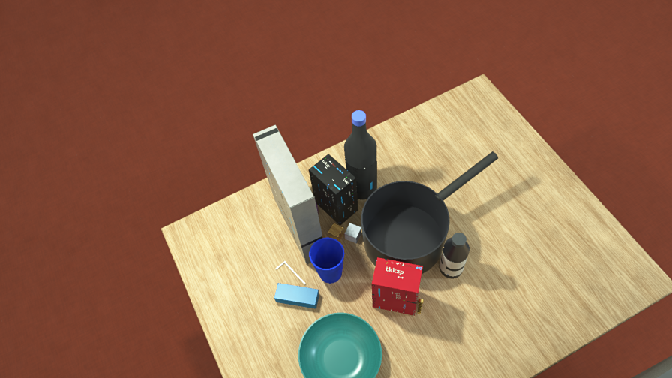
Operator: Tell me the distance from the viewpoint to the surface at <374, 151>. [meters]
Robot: Approximately 1.29 m
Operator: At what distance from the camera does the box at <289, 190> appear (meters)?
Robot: Approximately 1.14 m
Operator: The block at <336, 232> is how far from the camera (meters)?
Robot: Approximately 1.37 m
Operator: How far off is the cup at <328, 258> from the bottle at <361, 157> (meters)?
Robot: Approximately 0.26 m
